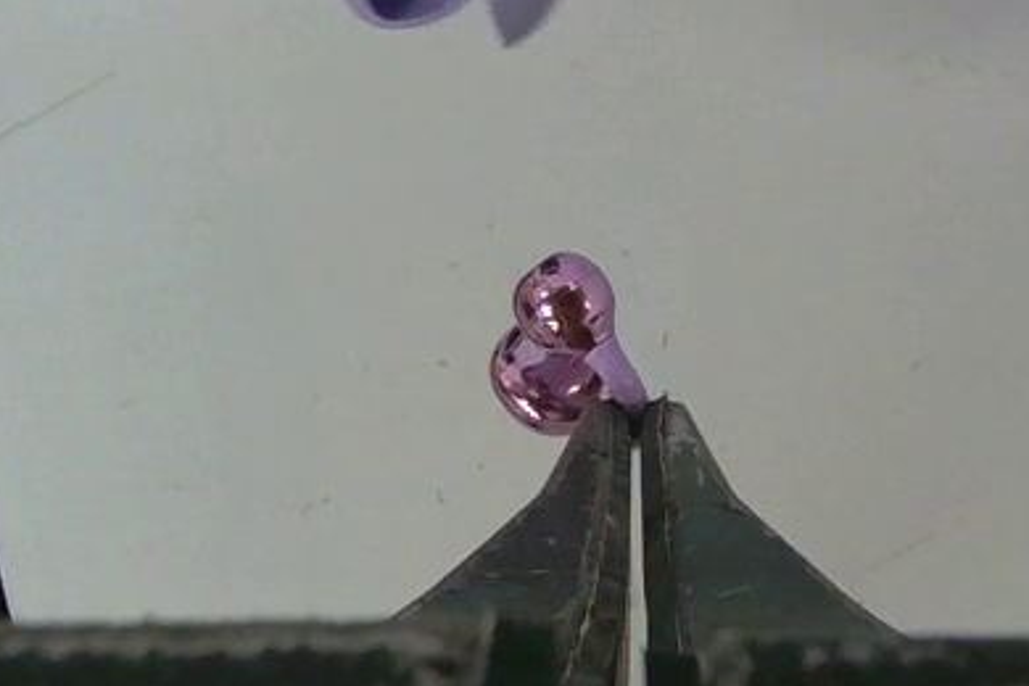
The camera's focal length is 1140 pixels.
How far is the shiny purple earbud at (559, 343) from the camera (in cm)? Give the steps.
Actual size ≈ 1.7 cm
Edge pixels: (490, 366), (613, 326)
Size in the image = sqrt((613 - 490)^2 + (366 - 326)^2) = 129 px
Distance = focal length * actual size / size in the image = 1140 * 1.7 / 129 = 15.0 cm
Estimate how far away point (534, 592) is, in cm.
8.4
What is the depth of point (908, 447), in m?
0.46
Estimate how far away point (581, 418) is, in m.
0.13
